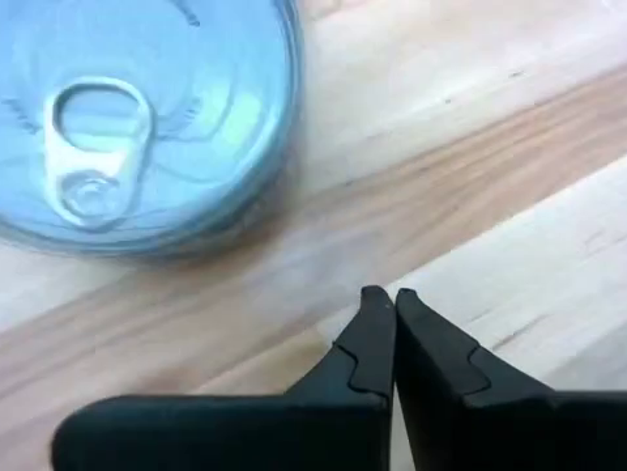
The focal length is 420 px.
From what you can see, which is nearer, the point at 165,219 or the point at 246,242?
the point at 165,219

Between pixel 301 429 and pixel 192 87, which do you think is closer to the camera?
pixel 301 429

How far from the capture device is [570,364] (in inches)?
4.73

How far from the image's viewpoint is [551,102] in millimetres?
143

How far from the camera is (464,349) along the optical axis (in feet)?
0.229

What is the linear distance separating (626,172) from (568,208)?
0.090 feet

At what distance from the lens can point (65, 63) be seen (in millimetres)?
107

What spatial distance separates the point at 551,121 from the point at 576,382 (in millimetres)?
87

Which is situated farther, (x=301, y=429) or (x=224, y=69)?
(x=224, y=69)

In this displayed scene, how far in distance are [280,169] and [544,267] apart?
0.089m

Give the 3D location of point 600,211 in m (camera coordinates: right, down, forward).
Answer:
(0.096, -0.008, 0.133)

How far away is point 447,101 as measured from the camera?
0.143 meters

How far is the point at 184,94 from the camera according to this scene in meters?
0.107

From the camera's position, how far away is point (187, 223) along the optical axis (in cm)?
10.6

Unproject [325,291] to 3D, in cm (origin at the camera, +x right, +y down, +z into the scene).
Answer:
(0.4, 1.6, 12.5)

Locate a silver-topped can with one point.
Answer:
(111, 118)

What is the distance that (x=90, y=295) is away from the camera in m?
0.123

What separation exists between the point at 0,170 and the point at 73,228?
0.068 ft
